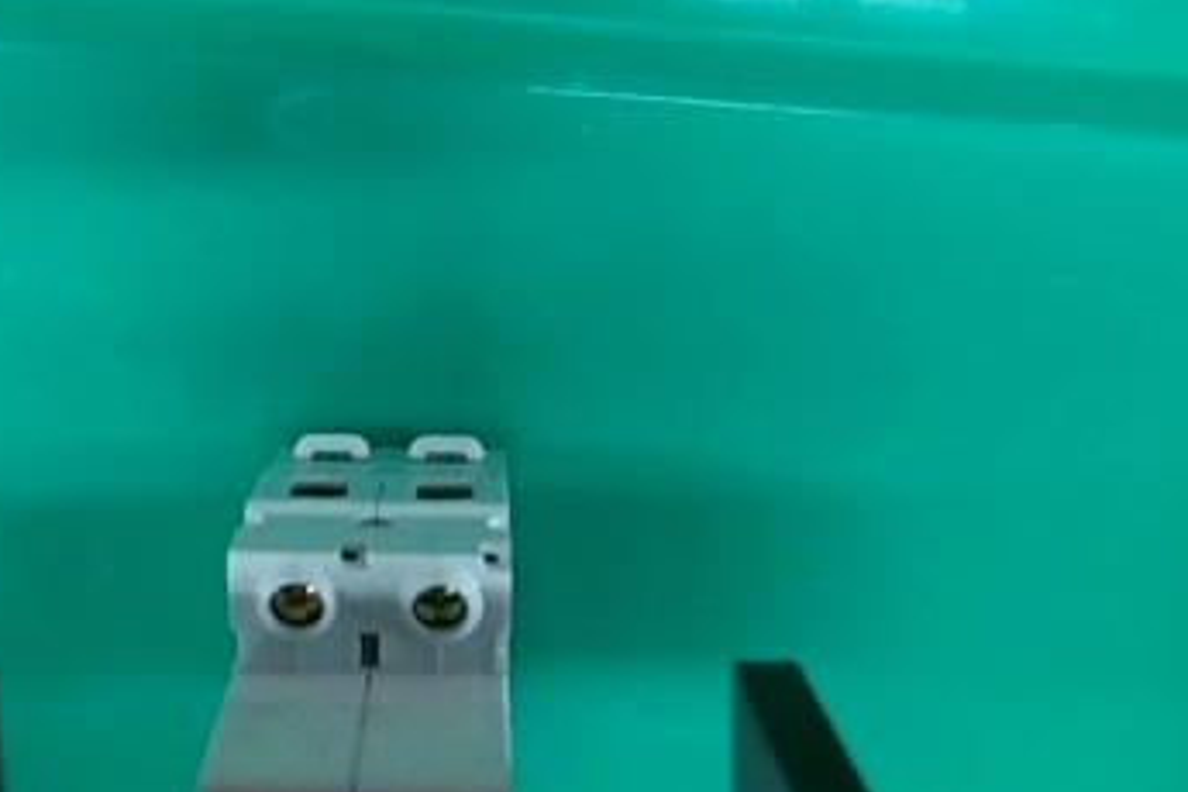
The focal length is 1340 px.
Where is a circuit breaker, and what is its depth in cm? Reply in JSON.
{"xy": [366, 738], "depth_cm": 15.4}
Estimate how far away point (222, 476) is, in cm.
20.8
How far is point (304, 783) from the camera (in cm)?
14.7
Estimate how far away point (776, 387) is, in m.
0.20
